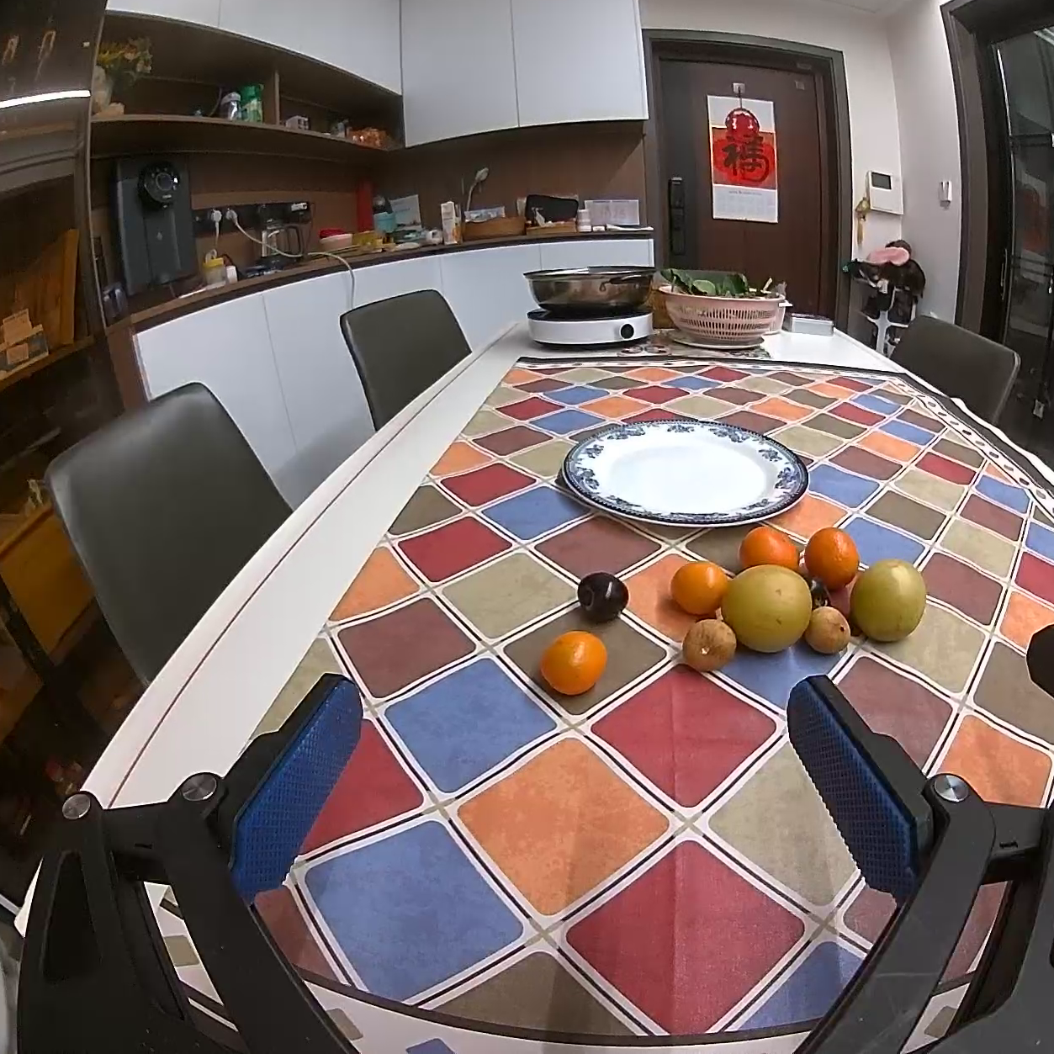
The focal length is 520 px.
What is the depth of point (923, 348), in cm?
83.2
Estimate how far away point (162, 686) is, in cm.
25.3
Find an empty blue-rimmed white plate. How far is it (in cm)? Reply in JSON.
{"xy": [685, 469], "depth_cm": 46.1}
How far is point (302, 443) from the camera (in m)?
1.136
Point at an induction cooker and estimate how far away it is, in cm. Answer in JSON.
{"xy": [591, 323], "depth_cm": 87.5}
